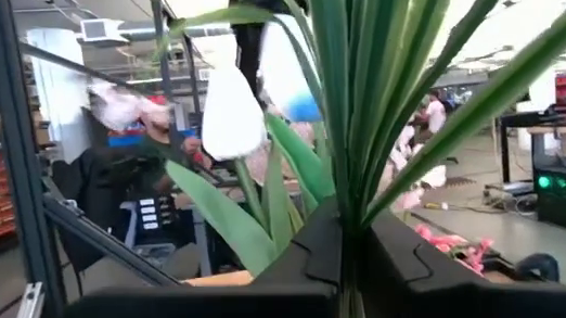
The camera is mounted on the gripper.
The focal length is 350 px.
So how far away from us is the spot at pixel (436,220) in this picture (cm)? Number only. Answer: 324.2
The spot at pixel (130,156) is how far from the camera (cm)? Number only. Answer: 193.4
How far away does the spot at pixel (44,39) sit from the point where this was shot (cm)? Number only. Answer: 459.4
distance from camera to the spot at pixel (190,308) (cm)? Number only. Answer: 3.5
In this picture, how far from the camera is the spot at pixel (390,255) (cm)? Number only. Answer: 6.7
